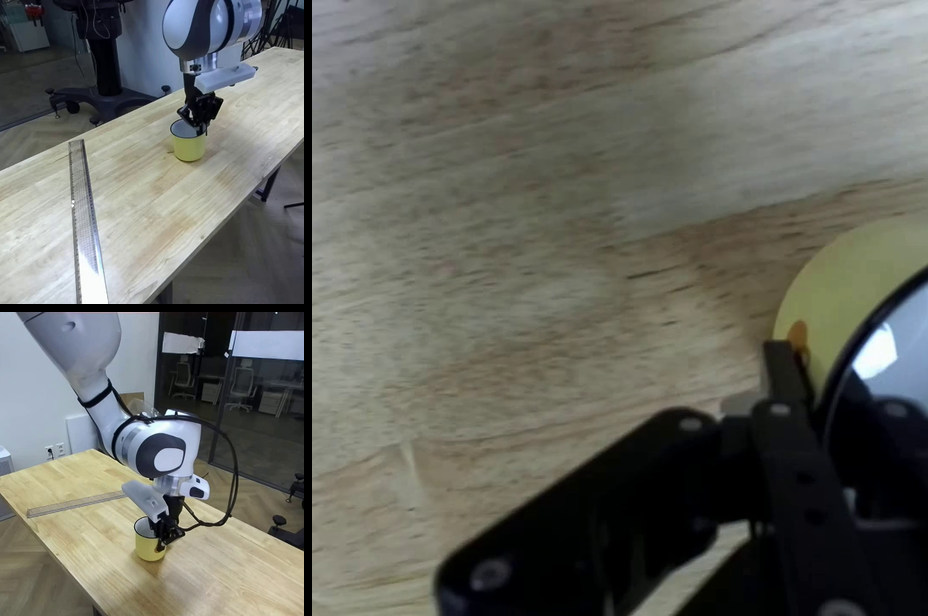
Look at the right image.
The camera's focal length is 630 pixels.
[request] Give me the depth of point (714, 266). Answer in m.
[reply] Roughly 0.213m.
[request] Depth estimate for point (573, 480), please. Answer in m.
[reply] It's about 0.106m away.
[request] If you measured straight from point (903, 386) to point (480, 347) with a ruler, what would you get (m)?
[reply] Straight line: 0.148m.
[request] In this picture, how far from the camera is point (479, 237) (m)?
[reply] 0.222m, roughly.
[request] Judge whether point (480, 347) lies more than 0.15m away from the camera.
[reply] yes
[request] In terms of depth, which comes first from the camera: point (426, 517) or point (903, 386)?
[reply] Closer: point (903, 386)
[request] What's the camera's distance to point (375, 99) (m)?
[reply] About 0.218m.
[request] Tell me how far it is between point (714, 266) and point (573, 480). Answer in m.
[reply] Close to 0.122m.
